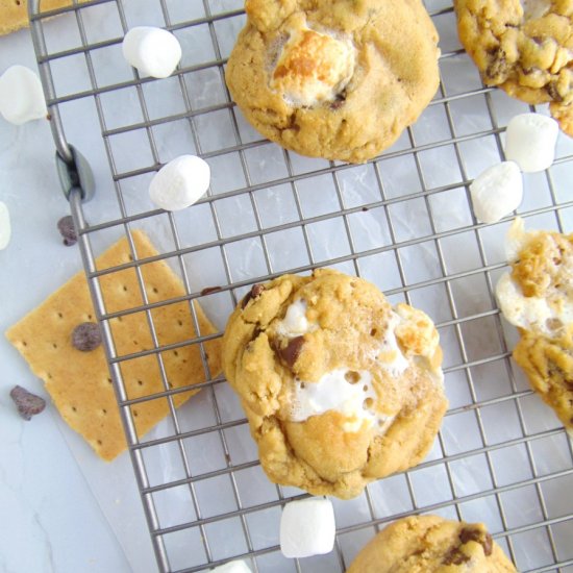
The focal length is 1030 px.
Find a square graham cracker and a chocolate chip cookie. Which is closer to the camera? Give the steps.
Square graham cracker: at (129, 337), depth ≈ 37.3 cm
Chocolate chip cookie: at (333, 381), depth ≈ 31.7 cm
Comparison: 31.7 < 37.3
Answer: chocolate chip cookie
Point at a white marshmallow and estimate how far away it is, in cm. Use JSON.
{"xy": [180, 182], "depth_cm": 33.2}
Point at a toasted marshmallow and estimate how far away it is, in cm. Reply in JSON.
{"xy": [313, 68], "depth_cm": 31.4}
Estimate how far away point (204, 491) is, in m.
0.370
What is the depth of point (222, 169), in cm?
37.0
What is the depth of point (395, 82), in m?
0.323
